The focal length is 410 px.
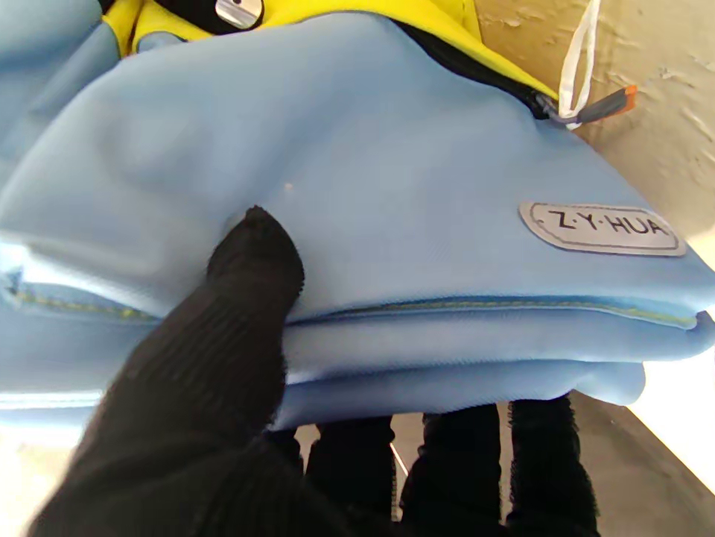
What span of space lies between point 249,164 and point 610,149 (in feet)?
0.71

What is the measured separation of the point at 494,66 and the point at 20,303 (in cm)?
17.6

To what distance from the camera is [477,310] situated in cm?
11.1

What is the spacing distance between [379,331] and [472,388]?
3.2 cm

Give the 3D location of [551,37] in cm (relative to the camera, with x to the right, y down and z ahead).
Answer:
(11.4, -13.4, 23.8)

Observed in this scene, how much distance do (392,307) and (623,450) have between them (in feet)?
1.32

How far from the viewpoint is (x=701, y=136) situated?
0.19 meters

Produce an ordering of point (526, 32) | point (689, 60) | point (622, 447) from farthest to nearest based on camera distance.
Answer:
point (622, 447), point (526, 32), point (689, 60)

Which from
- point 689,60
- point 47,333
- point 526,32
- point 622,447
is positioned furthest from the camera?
point 622,447

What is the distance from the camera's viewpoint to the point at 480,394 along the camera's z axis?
11.2 cm

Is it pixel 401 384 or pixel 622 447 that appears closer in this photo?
pixel 401 384

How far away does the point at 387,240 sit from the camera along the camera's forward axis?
0.388 ft

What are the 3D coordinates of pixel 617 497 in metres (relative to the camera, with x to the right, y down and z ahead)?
(0.237, 0.209, 0.359)

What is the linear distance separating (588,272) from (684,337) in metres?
0.04

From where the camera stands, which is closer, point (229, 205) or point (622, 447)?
point (229, 205)

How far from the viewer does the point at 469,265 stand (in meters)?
0.11

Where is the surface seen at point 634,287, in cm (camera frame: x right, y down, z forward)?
(7.8, 0.5, 11.3)

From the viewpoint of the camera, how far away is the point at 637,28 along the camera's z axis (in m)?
0.19

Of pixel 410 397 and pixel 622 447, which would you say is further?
pixel 622 447

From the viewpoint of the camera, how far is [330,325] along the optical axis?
0.341 feet

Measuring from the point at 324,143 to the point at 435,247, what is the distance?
5.1 centimetres

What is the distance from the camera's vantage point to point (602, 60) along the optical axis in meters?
0.22

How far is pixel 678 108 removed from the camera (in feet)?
0.62
